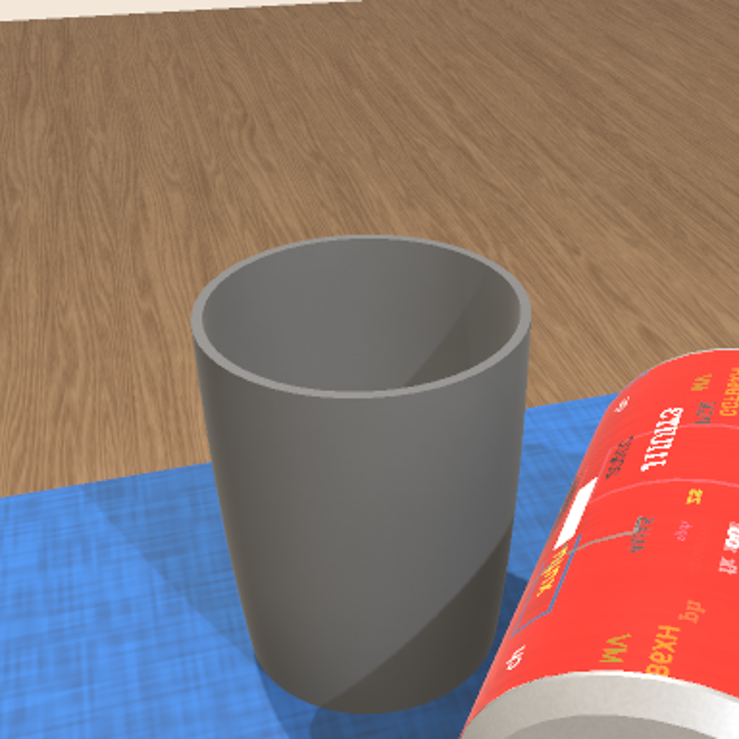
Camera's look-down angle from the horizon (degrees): 32
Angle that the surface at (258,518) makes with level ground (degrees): 88
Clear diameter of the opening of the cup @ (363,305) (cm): 6.5
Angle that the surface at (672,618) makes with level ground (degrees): 8
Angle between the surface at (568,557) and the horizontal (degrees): 46
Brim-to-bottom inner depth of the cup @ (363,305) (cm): 8.3
